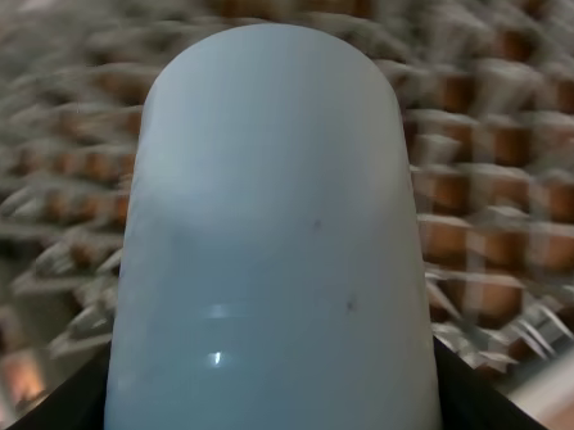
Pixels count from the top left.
1. How far off is the point at column 62, row 71 from whoever took this picture?
0.378 m.
2. Compute the depth of the point at column 168, row 85 in camera coordinates.
0.091 m.
3. What's the depth of the point at column 513, row 217 in this frame?
0.292 m.
4. Which is nearer to us in this shot, the point at column 406, row 45 or the point at column 235, row 181?
The point at column 235, row 181.
5. What's the camera's distance to the point at column 398, row 388?
0.069 m.
6. From the camera's point of view, is the point at column 239, row 252 more than 0.14 m away? (yes/no)
No.
